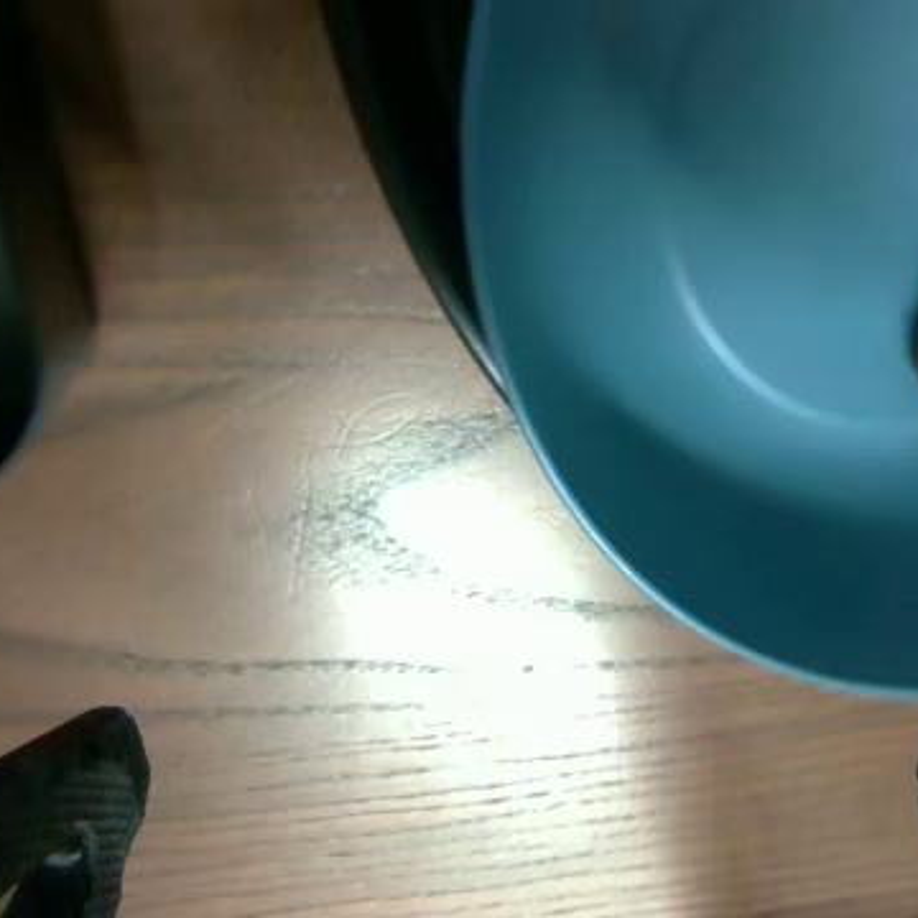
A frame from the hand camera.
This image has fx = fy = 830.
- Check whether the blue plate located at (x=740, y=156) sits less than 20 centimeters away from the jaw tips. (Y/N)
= Y
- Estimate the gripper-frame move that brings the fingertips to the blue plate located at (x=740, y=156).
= right by 4.2 centimeters, then up by 5.3 centimeters, then forward by 11.0 centimeters
